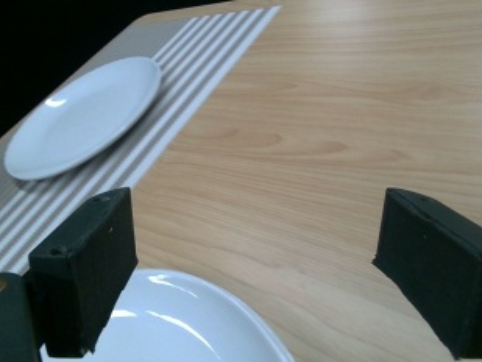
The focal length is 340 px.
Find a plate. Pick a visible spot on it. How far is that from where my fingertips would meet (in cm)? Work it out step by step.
Where the fingertips would meet: pixel (255, 206), depth ≈ 11.2 cm
Plate: pixel (88, 113), depth ≈ 41.4 cm
Forward = object depth - fingertip depth = 41.4 - 11.2 = 30.2 cm
Right of the fingertips ≈ -18.1 cm
Down from the fingertips ≈ -9.7 cm
Straight-line distance = sqrt(forward^2 + right^2 + down^2) = sqrt(30.2^2 + (-18.1)^2 + (-9.7)^2) = 36.5 cm
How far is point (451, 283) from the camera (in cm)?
6.9
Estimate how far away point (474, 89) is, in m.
0.216
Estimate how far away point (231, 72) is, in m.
0.348
